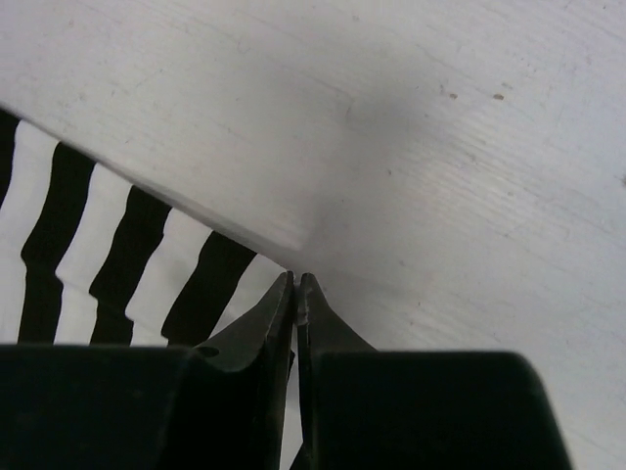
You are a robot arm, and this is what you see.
Quick one: depth of point [380, 258]?
It's roughly 6.1 inches from the lens.
The striped cloth seen at [98, 245] or point [483, 83]: which one is nearer the camera?
I'd say point [483, 83].
Identify the one closer to the camera: point [69, 159] or point [559, 68].
Closer: point [559, 68]
What's the distance from my viewpoint to point [438, 125]?
5.4 inches, roughly.
Determine whether point [8, 317] is positioned farther from the camera than point [134, 197].
yes
